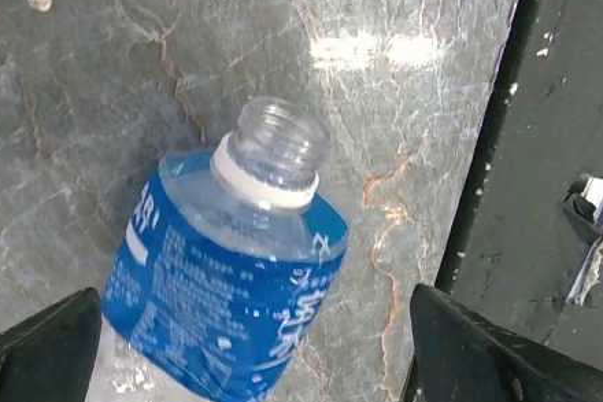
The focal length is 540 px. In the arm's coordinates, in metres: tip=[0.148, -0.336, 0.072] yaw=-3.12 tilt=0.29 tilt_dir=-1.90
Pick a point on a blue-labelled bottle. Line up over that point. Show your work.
Blue-labelled bottle: pixel (228, 295)
Spot straight below the gripper: (255, 291)
Offset right in the image: about -0.007 m
Offset up in the image: about -0.002 m
Image right, in the arm's axes = (cos(yaw), sin(yaw)) = (cos(-3.12), sin(-3.12)) = (-1.000, -0.022)
Image up, in the arm's axes = (-sin(yaw), cos(yaw)) = (0.022, -1.000)
Move = offset right * image right + offset up * image up = -0.007 * (-1.000, -0.022) + (-0.002) * (0.022, -1.000) = (0.007, 0.002) m
Target = tip + move = (0.148, -0.336) + (0.007, 0.002) = (0.155, -0.334) m
Length of the move = sqrt(0.007^2 + 0.002^2) = 0.007 m
Lined up already (within 0.02 m)? 0.007 < 0.02, so yes
